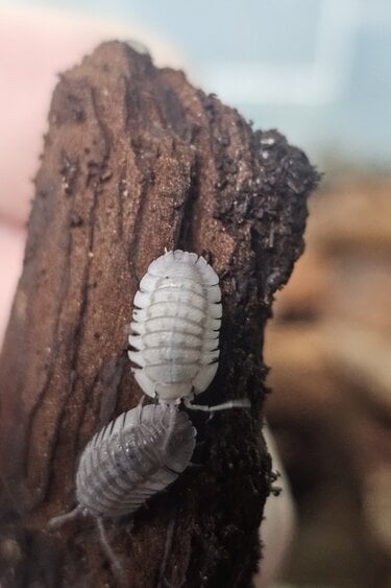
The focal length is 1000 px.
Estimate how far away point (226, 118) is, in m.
0.086
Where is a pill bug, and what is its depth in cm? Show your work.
Location: (130, 467)
Opposite edges: (55, 527), (176, 408)
Size in the image = √((176 − 55)² + (527 − 408)²) = 170 px
Real size ≈ 1.4 cm
Depth = focal length × real size ÷ size in the image = 1000 × 1.4 ÷ 170 = 8.2 cm
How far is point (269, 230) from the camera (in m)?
0.084
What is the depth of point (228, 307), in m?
0.082
